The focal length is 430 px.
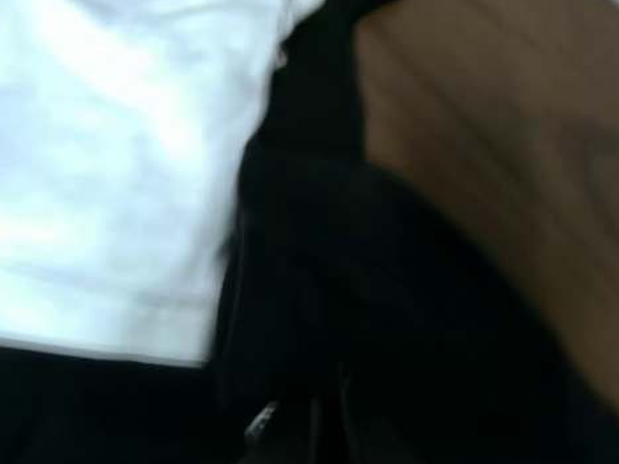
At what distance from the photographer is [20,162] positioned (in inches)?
6.29

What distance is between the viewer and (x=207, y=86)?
17.3 cm

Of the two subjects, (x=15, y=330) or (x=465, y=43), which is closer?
(x=15, y=330)

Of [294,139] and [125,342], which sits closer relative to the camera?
[125,342]

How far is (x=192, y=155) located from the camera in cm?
16.8

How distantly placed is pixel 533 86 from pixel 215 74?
166mm

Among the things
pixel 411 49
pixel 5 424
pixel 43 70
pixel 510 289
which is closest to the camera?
pixel 5 424

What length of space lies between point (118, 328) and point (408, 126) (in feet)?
0.507

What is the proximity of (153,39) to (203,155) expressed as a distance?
54 millimetres

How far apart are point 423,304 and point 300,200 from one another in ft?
0.226

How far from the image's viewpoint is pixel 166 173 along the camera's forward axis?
16.5 centimetres

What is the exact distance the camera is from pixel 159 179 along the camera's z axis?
0.539ft

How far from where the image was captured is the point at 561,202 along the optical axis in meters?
0.208

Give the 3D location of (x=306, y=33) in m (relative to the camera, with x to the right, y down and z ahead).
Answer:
(-0.001, -0.089, 0.192)

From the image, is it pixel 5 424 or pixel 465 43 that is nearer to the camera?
pixel 5 424

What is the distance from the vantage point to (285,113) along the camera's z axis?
0.181 meters

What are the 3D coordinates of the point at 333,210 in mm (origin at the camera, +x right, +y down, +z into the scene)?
(10, -9, 183)

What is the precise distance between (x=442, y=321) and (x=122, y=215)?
135 mm

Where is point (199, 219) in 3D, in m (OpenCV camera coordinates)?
(-0.041, -0.005, 0.164)

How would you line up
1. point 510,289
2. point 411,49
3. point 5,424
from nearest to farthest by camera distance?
point 5,424
point 510,289
point 411,49

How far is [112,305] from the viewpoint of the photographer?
15.4 centimetres

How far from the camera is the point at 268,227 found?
0.570 feet
